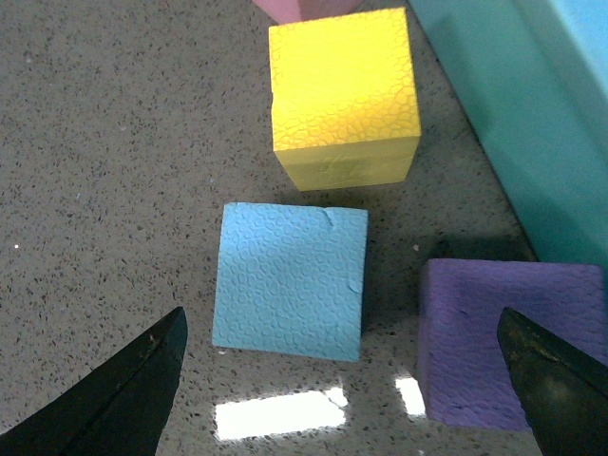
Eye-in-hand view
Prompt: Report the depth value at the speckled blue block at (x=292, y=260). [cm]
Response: 14.5

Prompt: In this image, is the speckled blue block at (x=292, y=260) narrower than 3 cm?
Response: no

